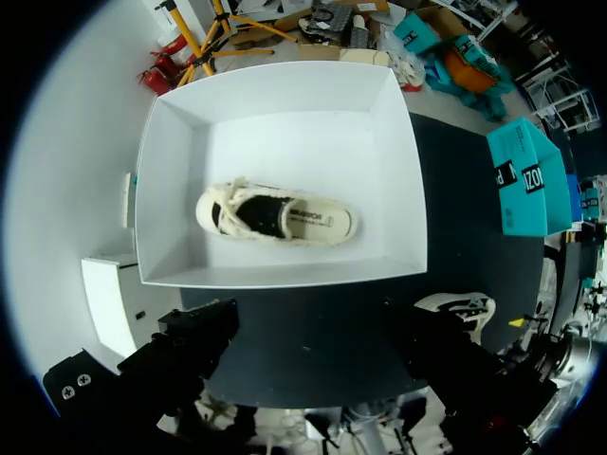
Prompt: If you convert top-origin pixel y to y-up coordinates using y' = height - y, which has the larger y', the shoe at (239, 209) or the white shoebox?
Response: the white shoebox

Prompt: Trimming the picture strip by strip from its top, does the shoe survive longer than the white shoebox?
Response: yes

